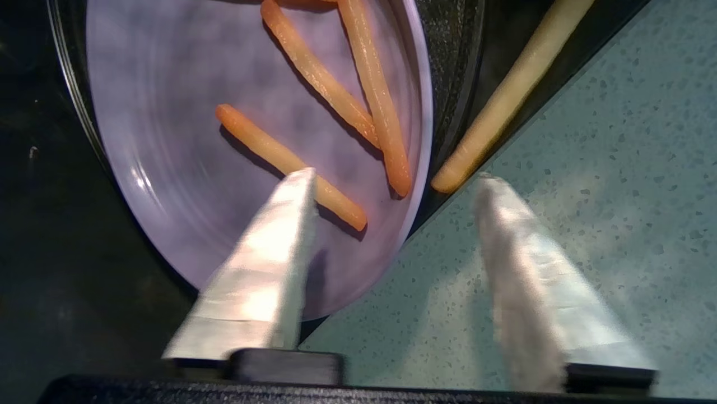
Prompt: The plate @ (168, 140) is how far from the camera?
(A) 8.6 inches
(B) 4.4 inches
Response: (A)

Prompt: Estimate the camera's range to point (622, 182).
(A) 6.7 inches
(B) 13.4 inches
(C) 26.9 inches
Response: (A)

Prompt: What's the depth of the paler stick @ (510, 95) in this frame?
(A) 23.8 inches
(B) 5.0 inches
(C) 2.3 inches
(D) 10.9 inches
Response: (B)

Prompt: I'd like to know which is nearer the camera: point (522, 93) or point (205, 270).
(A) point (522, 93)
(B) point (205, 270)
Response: (A)

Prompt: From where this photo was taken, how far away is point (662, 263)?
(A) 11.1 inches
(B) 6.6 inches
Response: (B)

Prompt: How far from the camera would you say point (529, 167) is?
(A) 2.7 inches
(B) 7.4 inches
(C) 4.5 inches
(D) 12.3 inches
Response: (B)

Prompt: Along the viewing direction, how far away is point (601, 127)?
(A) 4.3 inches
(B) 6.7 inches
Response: (B)

